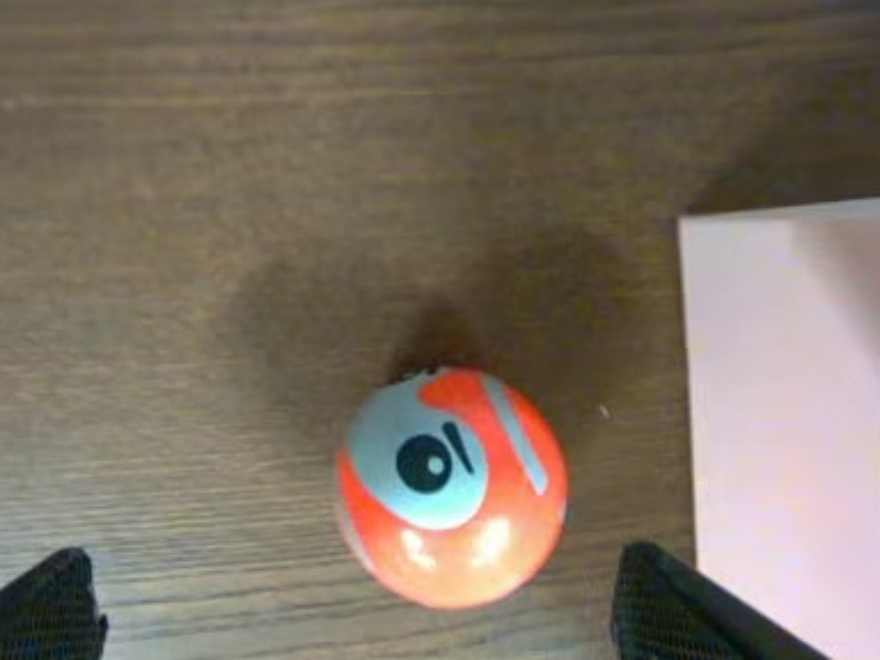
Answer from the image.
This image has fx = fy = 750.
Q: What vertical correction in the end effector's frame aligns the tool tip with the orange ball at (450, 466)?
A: It's 3.0 cm down.
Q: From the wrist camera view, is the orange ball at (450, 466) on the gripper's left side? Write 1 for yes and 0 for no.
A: 0
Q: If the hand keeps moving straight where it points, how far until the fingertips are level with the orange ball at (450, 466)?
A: About 6.5 cm, forward only.
